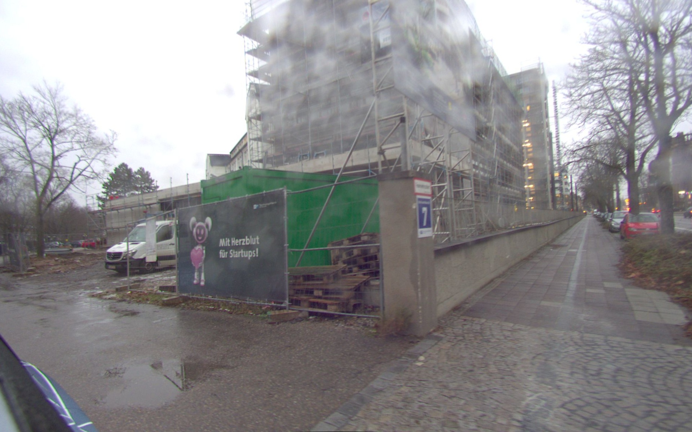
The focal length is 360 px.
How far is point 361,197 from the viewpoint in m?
10.5

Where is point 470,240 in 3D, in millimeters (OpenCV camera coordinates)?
(2447, 477, 6770)

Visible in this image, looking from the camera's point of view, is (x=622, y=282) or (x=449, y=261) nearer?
(x=449, y=261)

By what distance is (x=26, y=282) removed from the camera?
15.0 m

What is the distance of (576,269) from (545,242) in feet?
26.2

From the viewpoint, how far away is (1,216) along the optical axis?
2266 inches

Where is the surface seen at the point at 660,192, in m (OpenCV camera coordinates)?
(10.41, -0.69, 11.72)

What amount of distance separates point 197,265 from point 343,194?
429 centimetres

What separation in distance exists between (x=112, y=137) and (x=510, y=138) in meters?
53.5

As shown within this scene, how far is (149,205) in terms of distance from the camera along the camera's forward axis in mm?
36928

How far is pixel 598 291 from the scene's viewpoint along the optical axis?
264 inches

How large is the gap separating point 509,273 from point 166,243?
1361 cm

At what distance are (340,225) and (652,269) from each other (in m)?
7.05

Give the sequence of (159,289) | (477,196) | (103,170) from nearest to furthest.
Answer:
(477,196), (159,289), (103,170)

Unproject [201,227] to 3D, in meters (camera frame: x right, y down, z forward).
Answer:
(-2.75, 0.25, 7.11)

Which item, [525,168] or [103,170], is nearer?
[103,170]

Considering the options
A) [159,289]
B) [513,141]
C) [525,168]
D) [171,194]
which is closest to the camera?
[159,289]

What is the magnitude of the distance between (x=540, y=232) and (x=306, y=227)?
10857 mm

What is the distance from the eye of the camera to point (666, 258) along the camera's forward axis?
26.0 ft

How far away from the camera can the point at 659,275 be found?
738 centimetres

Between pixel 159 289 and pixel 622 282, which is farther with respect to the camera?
pixel 159 289

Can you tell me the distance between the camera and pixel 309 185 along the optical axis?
9.10 metres

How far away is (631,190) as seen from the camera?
22.4 meters
